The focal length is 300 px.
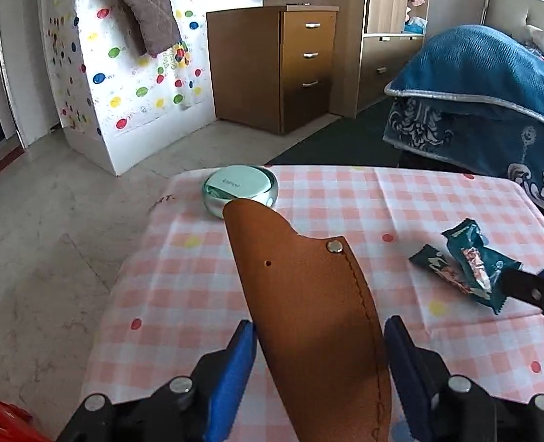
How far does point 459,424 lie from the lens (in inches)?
1.95

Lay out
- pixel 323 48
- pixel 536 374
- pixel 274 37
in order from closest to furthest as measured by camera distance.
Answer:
pixel 536 374, pixel 274 37, pixel 323 48

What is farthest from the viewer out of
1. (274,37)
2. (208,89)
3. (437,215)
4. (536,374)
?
(208,89)

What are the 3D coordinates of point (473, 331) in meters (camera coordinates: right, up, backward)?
(0.132, -0.072, -0.159)

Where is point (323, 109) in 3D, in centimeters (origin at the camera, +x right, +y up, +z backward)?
(24.4, 56.9, -145.0)

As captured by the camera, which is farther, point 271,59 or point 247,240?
point 271,59

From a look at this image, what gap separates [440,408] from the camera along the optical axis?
0.058 m

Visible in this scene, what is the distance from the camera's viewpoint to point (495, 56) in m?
0.284

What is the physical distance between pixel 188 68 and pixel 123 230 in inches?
31.06

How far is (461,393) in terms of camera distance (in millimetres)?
58

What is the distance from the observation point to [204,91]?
137.5 cm

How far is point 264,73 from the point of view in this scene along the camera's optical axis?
1.178 metres

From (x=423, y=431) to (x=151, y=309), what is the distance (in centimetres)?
18.4

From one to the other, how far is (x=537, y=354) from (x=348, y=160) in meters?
1.047

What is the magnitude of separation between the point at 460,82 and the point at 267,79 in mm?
994

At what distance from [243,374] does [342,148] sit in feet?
3.922

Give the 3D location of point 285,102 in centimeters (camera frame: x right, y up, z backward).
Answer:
(4.5, 50.9, -123.1)

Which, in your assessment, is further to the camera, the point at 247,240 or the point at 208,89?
the point at 208,89

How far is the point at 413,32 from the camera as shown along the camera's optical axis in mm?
1685

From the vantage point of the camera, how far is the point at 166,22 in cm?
88.1

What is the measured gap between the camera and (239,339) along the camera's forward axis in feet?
0.330

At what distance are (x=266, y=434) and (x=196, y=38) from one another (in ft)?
4.851

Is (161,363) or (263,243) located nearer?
(263,243)
